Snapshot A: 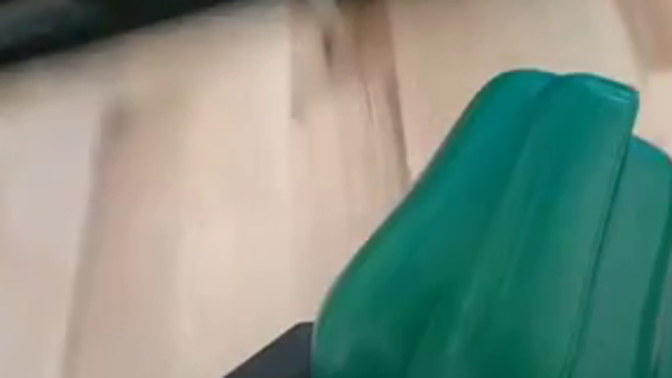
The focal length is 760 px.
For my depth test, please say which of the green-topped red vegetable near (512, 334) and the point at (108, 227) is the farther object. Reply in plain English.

Of the two, the green-topped red vegetable near (512, 334) and the point at (108, 227), the farther is the point at (108, 227).

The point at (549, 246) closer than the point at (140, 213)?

Yes.

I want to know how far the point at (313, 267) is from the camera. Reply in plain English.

As far as I can tell, the point at (313, 267) is 10.9 inches from the camera.

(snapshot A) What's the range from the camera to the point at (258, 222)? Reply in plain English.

The distance between the lens and the point at (258, 222) is 11.7 inches.

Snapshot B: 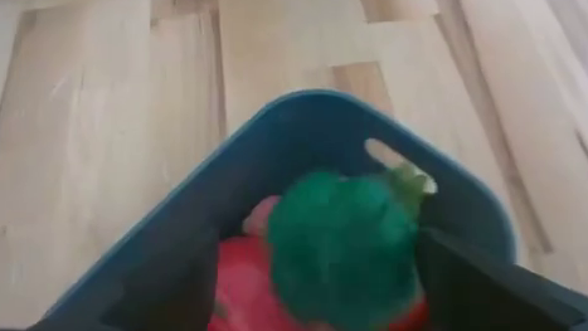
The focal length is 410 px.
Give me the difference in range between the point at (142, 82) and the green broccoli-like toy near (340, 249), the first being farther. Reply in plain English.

The camera's distance to the point at (142, 82) is greater than its distance to the green broccoli-like toy near (340, 249) by 5.2 inches.

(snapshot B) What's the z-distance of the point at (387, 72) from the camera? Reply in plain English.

The z-distance from the camera to the point at (387, 72) is 9.4 inches.

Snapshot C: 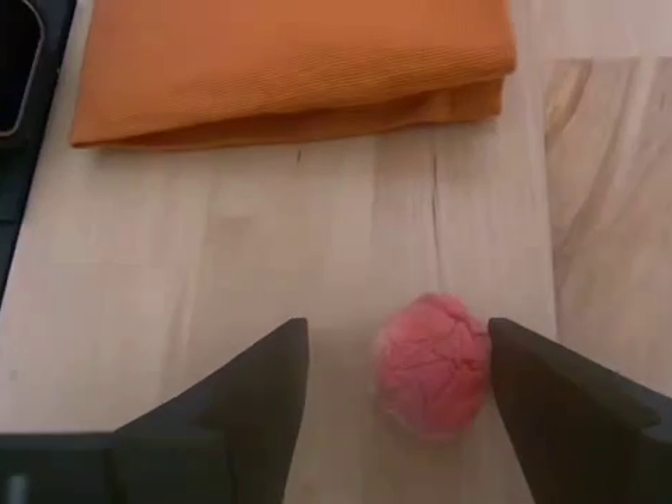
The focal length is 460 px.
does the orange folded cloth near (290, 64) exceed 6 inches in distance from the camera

No.

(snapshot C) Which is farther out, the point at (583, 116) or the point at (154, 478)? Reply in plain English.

Comparing how far the point at (583, 116) and the point at (154, 478) are from the camera, the farther is the point at (583, 116).

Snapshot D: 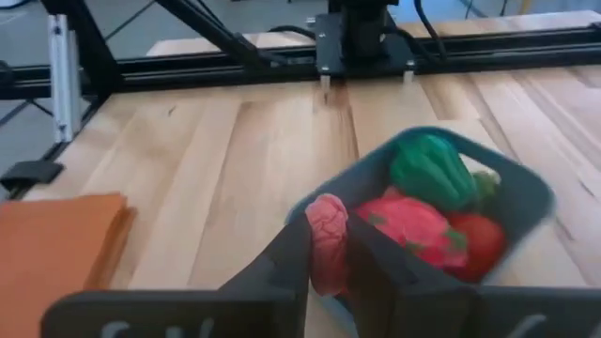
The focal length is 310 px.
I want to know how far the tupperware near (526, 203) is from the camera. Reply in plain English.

In camera coordinates, the tupperware near (526, 203) has a depth of 7.6 inches.

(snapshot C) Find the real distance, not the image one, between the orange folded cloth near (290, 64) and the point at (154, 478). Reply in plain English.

Measured in 3D, the distance from the orange folded cloth near (290, 64) to the point at (154, 478) is 3.6 inches.

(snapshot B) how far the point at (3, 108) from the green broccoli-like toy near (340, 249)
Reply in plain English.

A string stretched from the point at (3, 108) to the green broccoli-like toy near (340, 249) would measure 9.3 inches.

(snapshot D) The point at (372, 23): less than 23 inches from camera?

Yes.

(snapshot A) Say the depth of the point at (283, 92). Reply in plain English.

The point at (283, 92) sits 13.1 inches from the camera.

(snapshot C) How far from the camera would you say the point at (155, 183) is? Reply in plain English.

As far as I can tell, the point at (155, 183) is 4.8 inches from the camera.

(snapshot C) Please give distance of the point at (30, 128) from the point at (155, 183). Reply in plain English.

From the point at (30, 128) to the point at (155, 183) it is 1.7 inches.

